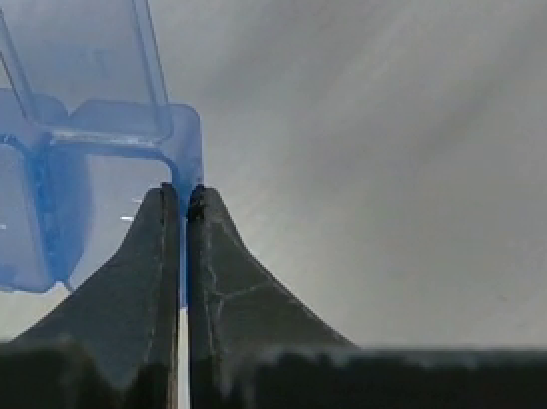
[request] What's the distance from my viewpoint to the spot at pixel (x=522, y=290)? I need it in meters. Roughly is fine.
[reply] 0.22 m
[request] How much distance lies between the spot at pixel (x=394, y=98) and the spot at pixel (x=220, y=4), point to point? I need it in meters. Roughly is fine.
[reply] 0.05 m
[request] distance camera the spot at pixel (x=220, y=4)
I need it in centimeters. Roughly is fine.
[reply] 20 cm
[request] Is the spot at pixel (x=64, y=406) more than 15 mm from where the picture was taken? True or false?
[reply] true
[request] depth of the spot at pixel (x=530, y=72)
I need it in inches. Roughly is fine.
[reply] 8 in
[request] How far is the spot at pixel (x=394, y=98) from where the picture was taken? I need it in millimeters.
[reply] 202 mm
